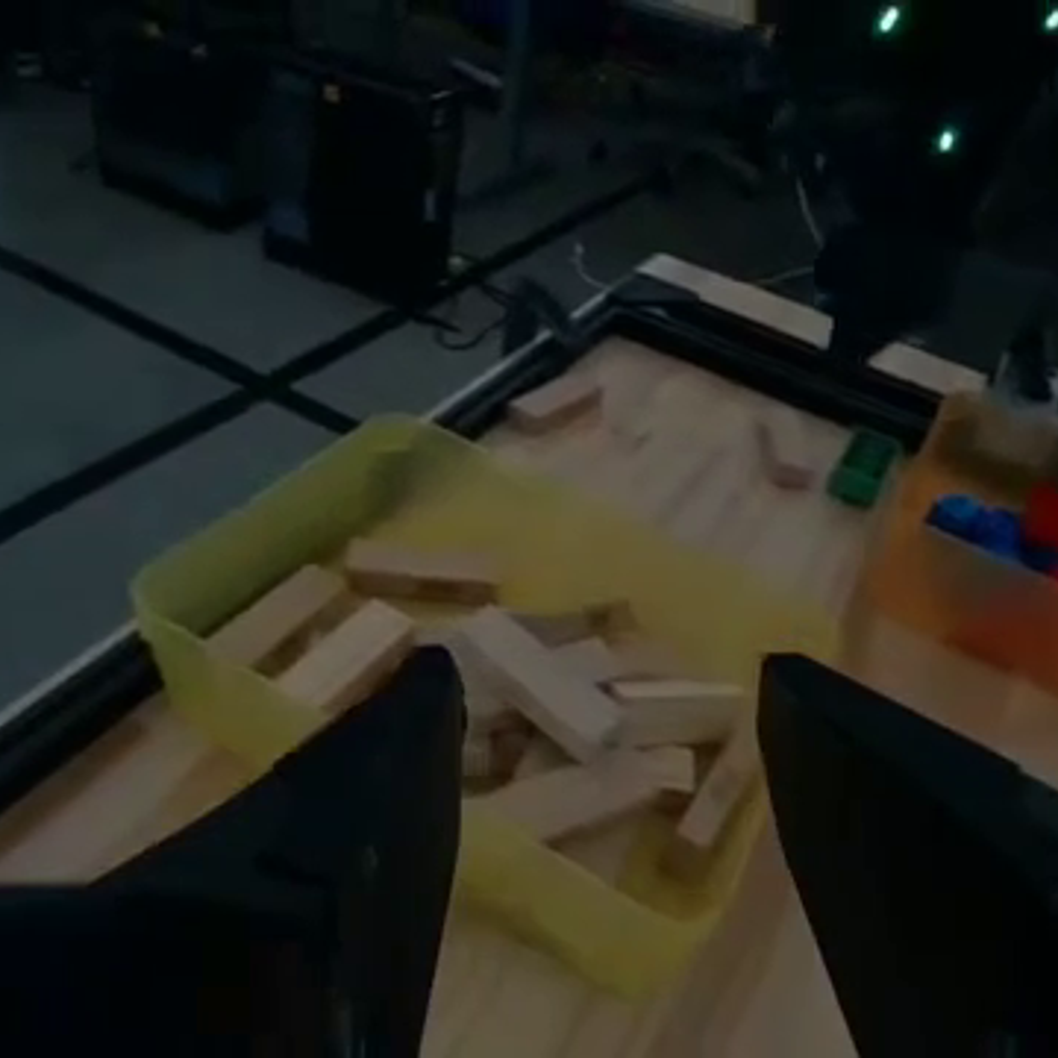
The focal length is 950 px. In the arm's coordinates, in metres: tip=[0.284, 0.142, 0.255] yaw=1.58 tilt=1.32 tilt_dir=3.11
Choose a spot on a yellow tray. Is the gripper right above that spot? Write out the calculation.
Yellow tray: at (404, 486)
Spot straight below the gripper: below the picture
Error right in the picture ~ -0.053 m
Error up in the picture ~ 0.358 m
Picture right, in the arm's axes = (cos(yaw), sin(yaw)) = (cos(1.58), sin(1.58)) = (-0.009, 1.000)
Picture up, in the arm's axes = (-sin(yaw), cos(yaw)) = (-1.000, -0.009)
Move = error right * picture right + error up * picture up = -0.053 * (-0.009, 1.000) + 0.358 * (-1.000, -0.009) = (-0.358, -0.056) m
Goal = tip + move = (0.284, 0.142) + (-0.358, -0.056) = (-0.074, 0.086) m
Length of the move = sqrt((-0.358)**2 + (-0.056)**2) = 0.362 m
Lined up (within 0.02 m)? 0.362 >= 0.02, so no
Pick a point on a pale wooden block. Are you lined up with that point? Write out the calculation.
Pale wooden block: at (562, 703)
Spot straight below the gripper: below the picture
Error right in the picture ~ 0.029 m
Error up in the picture ~ 0.193 m
Picture right, in the arm's axes = (cos(yaw), sin(yaw)) = (cos(1.58), sin(1.58)) = (-0.009, 1.000)
Picture up, in the arm's axes = (-sin(yaw), cos(yaw)) = (-1.000, -0.009)
Move = error right * picture right + error up * picture up = 0.029 * (-0.009, 1.000) + 0.193 * (-1.000, -0.009) = (-0.193, 0.027) m
Goal = tip + move = (0.284, 0.142) + (-0.193, 0.027) = (0.091, 0.169) m
Length of the move = sqrt((-0.193)**2 + 0.027**2) = 0.195 m
Lined up (within 0.02 m)? 0.195 >= 0.02, so no
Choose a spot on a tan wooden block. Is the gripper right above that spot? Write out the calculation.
Tan wooden block: at (392, 571)
Spot straight below the gripper: below the picture
Error right in the picture ~ -0.050 m
Error up in the picture ~ 0.304 m
Picture right, in the arm's axes = (cos(yaw), sin(yaw)) = (cos(1.58), sin(1.58)) = (-0.009, 1.000)
Picture up, in the arm's axes = (-sin(yaw), cos(yaw)) = (-1.000, -0.009)
Move = error right * picture right + error up * picture up = -0.050 * (-0.009, 1.000) + 0.304 * (-1.000, -0.009) = (-0.304, -0.053) m
Goal = tip + move = (0.284, 0.142) + (-0.304, -0.053) = (-0.020, 0.089) m
Length of the move = sqrt((-0.304)**2 + (-0.053)**2) = 0.309 m
Lined up (within 0.02 m)? 0.309 >= 0.02, so no
